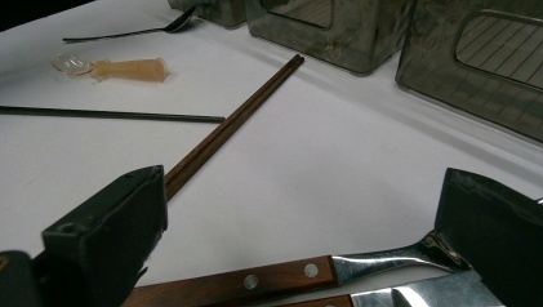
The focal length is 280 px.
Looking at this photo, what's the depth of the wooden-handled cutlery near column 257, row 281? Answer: About 0.122 m.
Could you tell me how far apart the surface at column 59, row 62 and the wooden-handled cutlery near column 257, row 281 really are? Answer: About 0.313 m.
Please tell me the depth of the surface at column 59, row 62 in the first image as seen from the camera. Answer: About 0.291 m.
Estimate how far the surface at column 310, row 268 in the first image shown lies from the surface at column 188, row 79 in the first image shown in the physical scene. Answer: About 0.206 m.
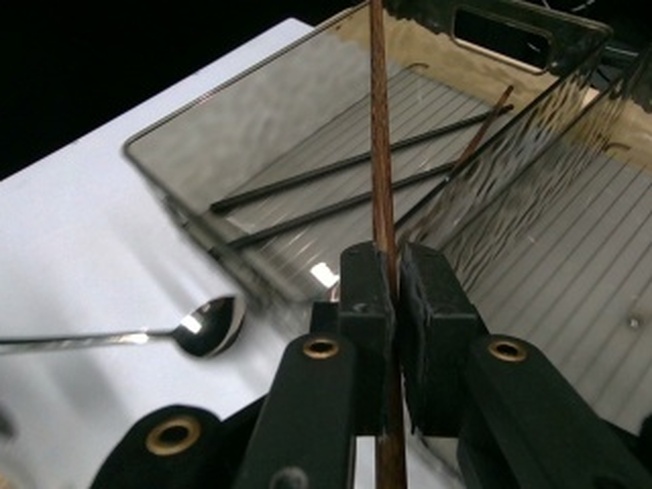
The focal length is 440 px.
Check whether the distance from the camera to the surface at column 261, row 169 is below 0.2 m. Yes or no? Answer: No.
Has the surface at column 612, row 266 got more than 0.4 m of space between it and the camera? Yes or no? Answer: No.
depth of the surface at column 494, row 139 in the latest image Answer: About 0.213 m.
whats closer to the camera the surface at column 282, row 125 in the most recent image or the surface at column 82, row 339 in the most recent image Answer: The surface at column 82, row 339 in the most recent image.
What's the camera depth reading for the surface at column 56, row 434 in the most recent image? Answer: About 0.237 m.
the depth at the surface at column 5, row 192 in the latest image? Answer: About 0.361 m.
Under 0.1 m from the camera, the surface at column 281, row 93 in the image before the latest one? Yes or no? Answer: No.
